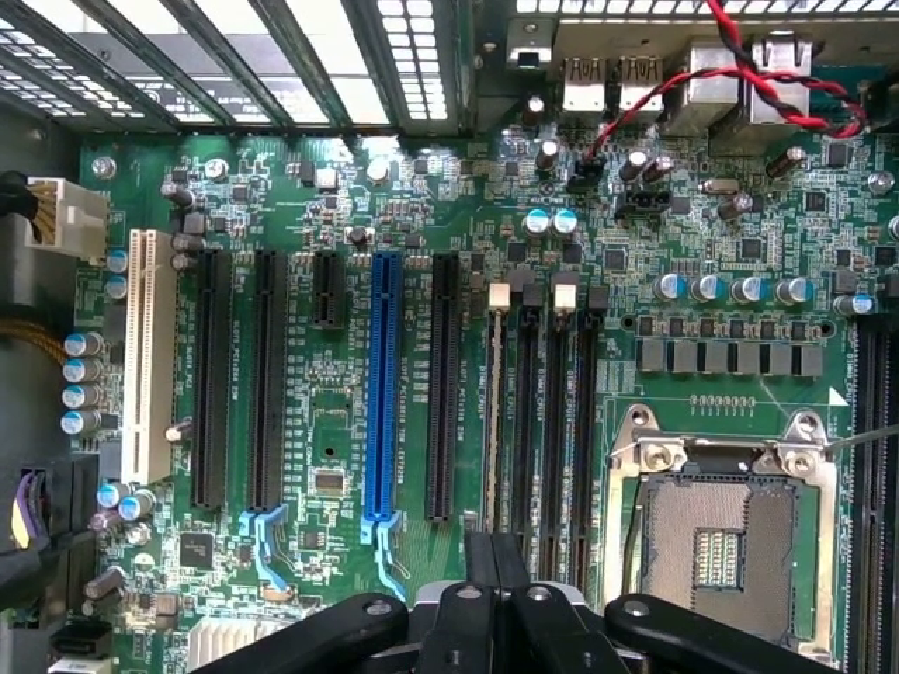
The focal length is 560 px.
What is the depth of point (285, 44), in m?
0.138
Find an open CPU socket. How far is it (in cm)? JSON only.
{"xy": [731, 549], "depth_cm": 18.7}
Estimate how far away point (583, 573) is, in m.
0.188
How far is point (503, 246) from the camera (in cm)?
19.3
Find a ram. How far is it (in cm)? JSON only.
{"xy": [496, 407], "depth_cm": 19.1}
